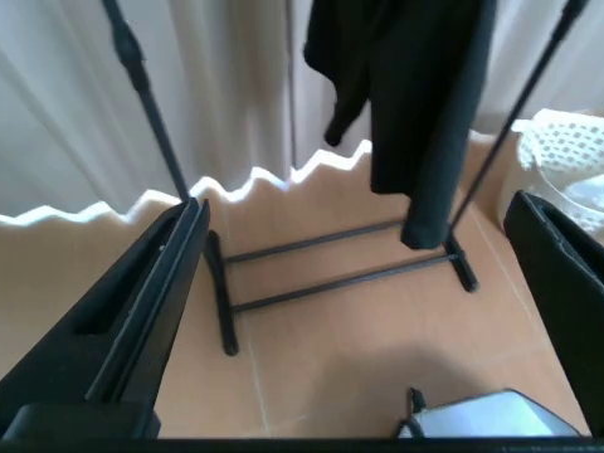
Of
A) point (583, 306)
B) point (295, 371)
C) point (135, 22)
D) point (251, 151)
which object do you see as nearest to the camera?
point (583, 306)

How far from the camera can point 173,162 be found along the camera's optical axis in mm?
771

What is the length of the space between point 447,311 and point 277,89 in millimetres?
835

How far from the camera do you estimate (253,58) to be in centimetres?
109.9

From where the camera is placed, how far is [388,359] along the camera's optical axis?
1173 millimetres

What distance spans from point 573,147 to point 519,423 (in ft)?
3.21

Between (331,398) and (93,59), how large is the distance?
3.423 ft

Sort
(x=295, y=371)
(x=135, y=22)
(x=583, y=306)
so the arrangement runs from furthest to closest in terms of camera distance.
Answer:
(x=295, y=371)
(x=135, y=22)
(x=583, y=306)

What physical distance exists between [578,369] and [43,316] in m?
1.45

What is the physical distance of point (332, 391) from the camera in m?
1.13

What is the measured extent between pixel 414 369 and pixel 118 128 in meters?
1.08

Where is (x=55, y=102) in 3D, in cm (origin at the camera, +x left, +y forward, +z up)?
(61.9, 106.8, 31.3)

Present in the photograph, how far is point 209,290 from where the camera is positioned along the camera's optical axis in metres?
1.30

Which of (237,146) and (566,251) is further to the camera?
(237,146)

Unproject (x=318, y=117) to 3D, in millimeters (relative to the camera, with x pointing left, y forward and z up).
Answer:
(-57, 1367, 361)

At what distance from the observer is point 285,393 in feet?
3.71

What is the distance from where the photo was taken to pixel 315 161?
5.120 feet

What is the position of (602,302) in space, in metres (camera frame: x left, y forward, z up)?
(-0.109, 0.142, -0.028)

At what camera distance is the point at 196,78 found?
3.609 feet

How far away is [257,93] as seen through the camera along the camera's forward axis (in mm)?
1199

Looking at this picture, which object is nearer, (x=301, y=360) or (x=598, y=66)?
(x=301, y=360)

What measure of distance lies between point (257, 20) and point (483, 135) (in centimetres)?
107.9

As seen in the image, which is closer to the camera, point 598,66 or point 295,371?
point 295,371
